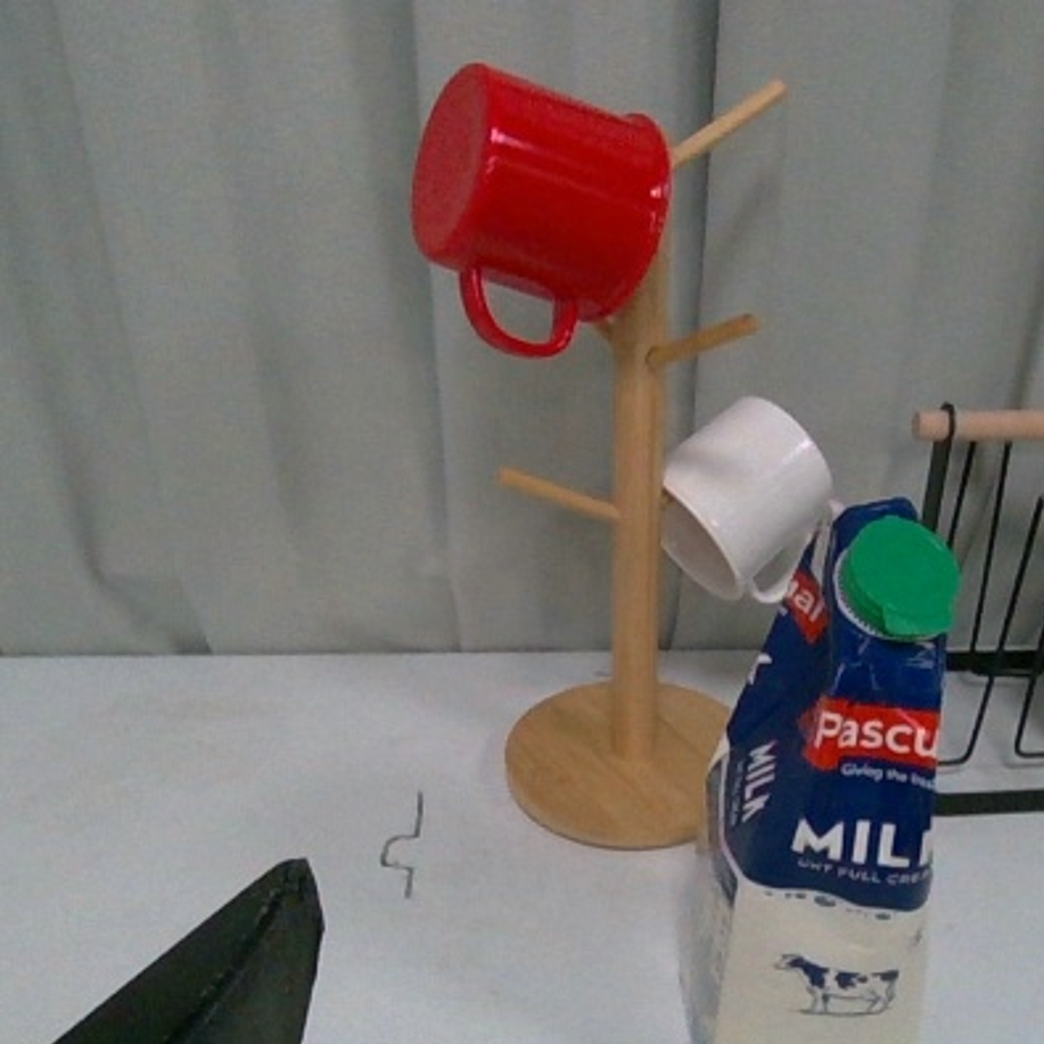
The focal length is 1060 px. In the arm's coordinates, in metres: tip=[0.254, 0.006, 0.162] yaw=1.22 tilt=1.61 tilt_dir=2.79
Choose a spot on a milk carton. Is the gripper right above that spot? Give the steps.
Milk carton: pixel (825, 823)
Going straight down, the gripper lands: below the image
Offset right in the image ≈ 0.049 m
Offset up in the image ≈ 0.154 m
Image right, in the arm's axes = (cos(yaw), sin(yaw)) = (cos(1.22), sin(1.22)) = (0.344, 0.939)
Image up, in the arm's axes = (-sin(yaw), cos(yaw)) = (-0.939, 0.344)
Move = offset right × image right + offset up × image up = 0.049 × (0.344, 0.939) + 0.154 × (-0.939, 0.344) = (-0.128, 0.099) m
Target = tip + move = (0.254, 0.006) + (-0.128, 0.099) = (0.126, 0.105) m
Length of the move = √((-0.128)² + 0.099²) = 0.162 m
Lined up (within 0.02 m)? 0.162 ≥ 0.02, so no
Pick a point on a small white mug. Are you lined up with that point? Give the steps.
Small white mug: pixel (741, 500)
Going straight down, the gripper lands: below the image
Offset right in the image ≈ 0.043 m
Offset up in the image ≈ 0.352 m
Image right, in the arm's axes = (cos(yaw), sin(yaw)) = (cos(1.22), sin(1.22)) = (0.344, 0.939)
Image up, in the arm's axes = (-sin(yaw), cos(yaw)) = (-0.939, 0.344)
Move = offset right × image right + offset up × image up = 0.043 × (0.344, 0.939) + 0.352 × (-0.939, 0.344) = (-0.316, 0.161) m
Target = tip + move = (0.254, 0.006) + (-0.316, 0.161) = (-0.062, 0.167) m
Length of the move = √((-0.316)² + 0.161²) = 0.355 m
Lined up (within 0.02 m)? 0.355 ≥ 0.02, so no
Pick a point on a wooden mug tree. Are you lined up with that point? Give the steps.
Wooden mug tree: pixel (630, 529)
Going straight down, the gripper lands: below the image
Offset right in the image ≈ -0.004 m
Offset up in the image ≈ 0.347 m
Image right, in the arm's axes = (cos(yaw), sin(yaw)) = (cos(1.22), sin(1.22)) = (0.344, 0.939)
Image up, in the arm's axes = (-sin(yaw), cos(yaw)) = (-0.939, 0.344)
Move = offset right × image right + offset up × image up = -0.004 × (0.344, 0.939) + 0.347 × (-0.939, 0.344) = (-0.327, 0.116) m
Target = tip + move = (0.254, 0.006) + (-0.327, 0.116) = (-0.073, 0.122) m
Length of the move = √((-0.327)² + 0.116²) = 0.347 m
Lined up (within 0.02 m)? 0.347 ≥ 0.02, so no
